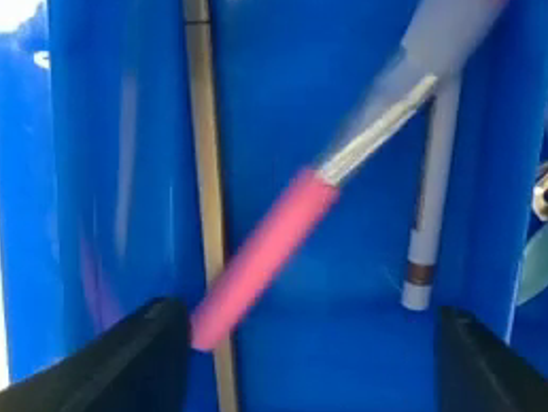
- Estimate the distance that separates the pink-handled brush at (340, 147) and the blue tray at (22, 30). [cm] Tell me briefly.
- approx 8.1 cm
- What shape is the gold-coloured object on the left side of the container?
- It is a long, thin, straight stick.
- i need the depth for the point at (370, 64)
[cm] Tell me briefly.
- Maybe 20.7 cm.
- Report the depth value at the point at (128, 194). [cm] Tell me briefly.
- Around 18.0 cm.
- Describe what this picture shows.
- A brush with a pink handle is above a blue container that also holds a thin gold-coloured stick and a pale stick with a brown band, with dark gripper fingers at the bottom edge.
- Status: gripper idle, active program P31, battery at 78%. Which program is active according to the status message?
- Program P31
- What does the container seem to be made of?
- Shiny plastic
